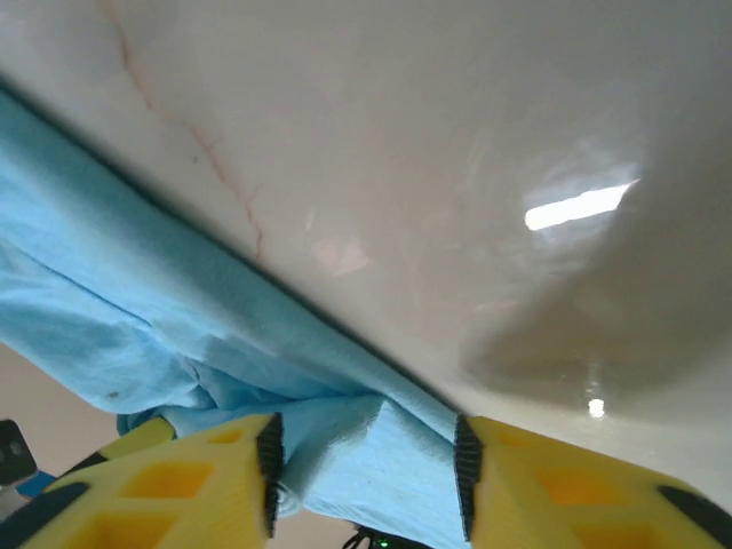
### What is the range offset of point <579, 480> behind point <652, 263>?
From the viewpoint, point <579, 480> is farther than point <652, 263> by approximately 22 mm.

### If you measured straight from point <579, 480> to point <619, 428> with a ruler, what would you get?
The 3D distance between point <579, 480> and point <619, 428> comes to 18 mm.

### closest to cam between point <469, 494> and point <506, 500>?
Between point <469, 494> and point <506, 500>, the one more in the foreground is point <506, 500>.

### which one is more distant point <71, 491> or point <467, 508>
Of point <71, 491> and point <467, 508>, the more distant from the viewpoint is point <467, 508>.

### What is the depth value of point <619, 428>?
The distance between the lens and point <619, 428> is 82 mm.

